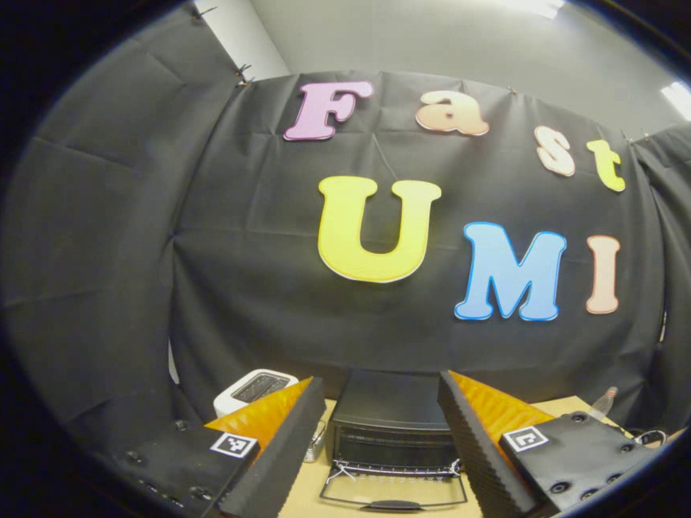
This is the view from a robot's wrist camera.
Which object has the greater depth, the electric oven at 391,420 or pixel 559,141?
Pixel 559,141
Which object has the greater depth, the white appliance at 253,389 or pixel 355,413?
The white appliance at 253,389
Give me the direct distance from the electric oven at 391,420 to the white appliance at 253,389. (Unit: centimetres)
30.0cm
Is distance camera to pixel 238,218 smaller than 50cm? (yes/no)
No
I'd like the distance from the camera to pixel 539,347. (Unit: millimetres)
572mm
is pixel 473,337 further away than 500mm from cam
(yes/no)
Yes
